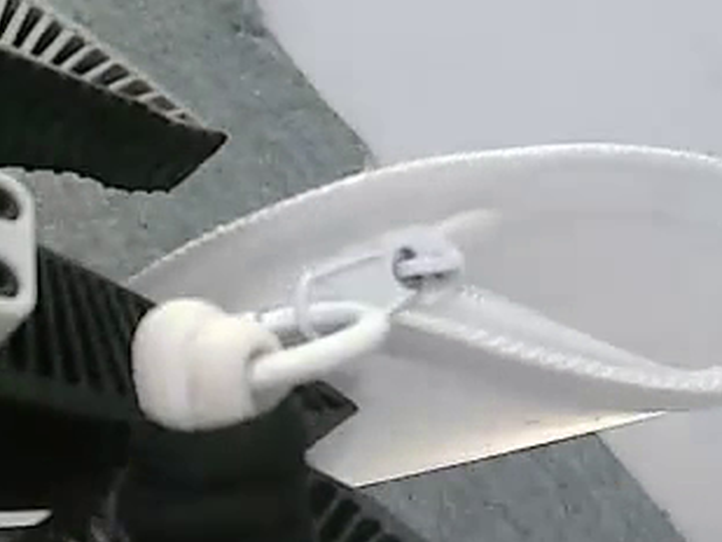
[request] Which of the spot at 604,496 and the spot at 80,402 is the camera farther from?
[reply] the spot at 604,496
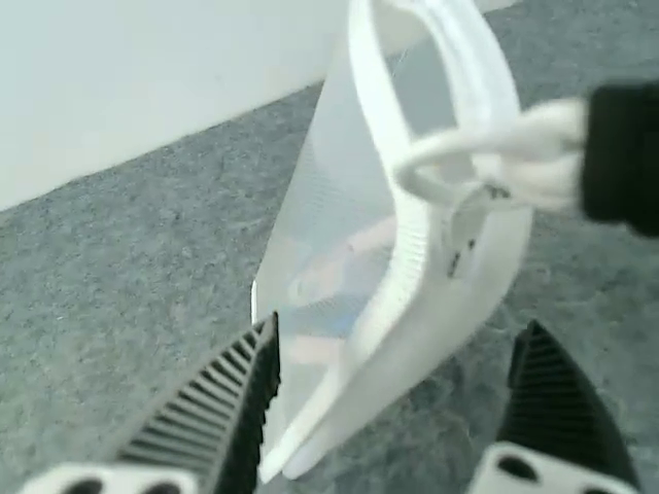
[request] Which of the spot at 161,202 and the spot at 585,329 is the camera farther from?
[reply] the spot at 161,202
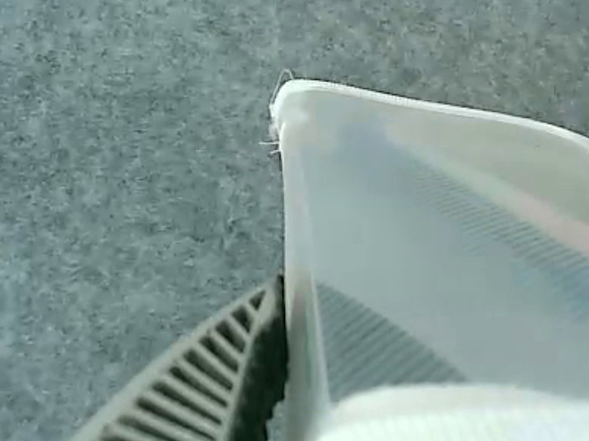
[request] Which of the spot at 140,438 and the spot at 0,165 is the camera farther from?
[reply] the spot at 0,165
